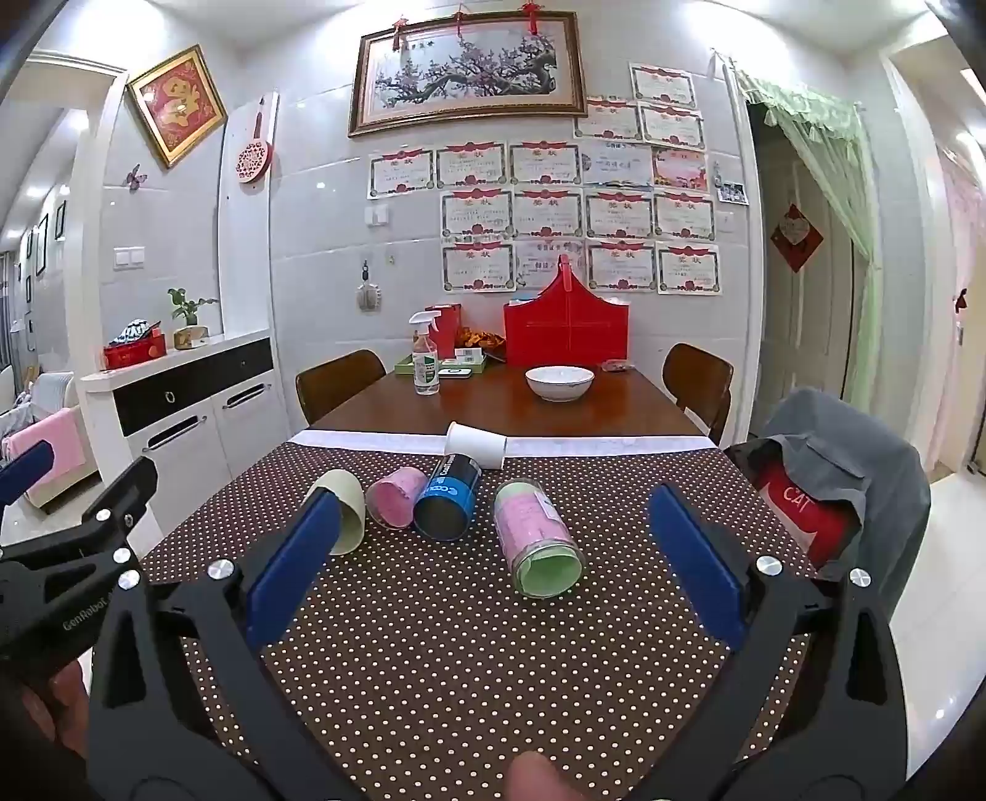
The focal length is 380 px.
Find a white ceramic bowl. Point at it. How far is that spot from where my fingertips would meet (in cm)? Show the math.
Where the fingertips would meet: at (499, 485), depth ≈ 12.9 cm
White ceramic bowl: at (559, 385), depth ≈ 87.0 cm
Ahead = object depth - fingertip depth = 87.0 - 12.9 = 74.1 cm
Right of the fingertips ≈ 14.5 cm
Down from the fingertips ≈ -2.6 cm
Straight-line distance = sqrt(ahead^2 + right^2 + down^2) = sqrt(74.1^2 + 14.5^2 + (-2.6)^2) = 75.6 cm
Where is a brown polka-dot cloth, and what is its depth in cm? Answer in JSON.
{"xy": [412, 660], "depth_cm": 25.2}
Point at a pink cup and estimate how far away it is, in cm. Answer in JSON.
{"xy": [392, 499], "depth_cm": 43.9}
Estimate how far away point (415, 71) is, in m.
1.193
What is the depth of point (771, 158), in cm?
164.2
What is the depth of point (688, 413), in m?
1.143
